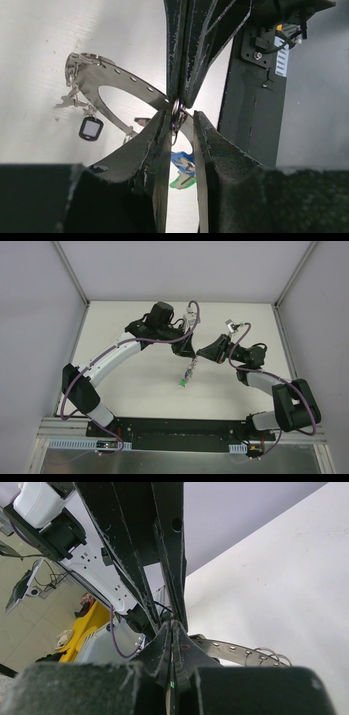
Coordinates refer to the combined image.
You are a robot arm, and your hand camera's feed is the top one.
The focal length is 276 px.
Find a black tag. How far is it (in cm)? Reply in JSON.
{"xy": [91, 128], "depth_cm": 35.7}
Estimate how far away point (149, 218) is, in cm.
6.1
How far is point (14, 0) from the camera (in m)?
0.34
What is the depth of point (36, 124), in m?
0.33
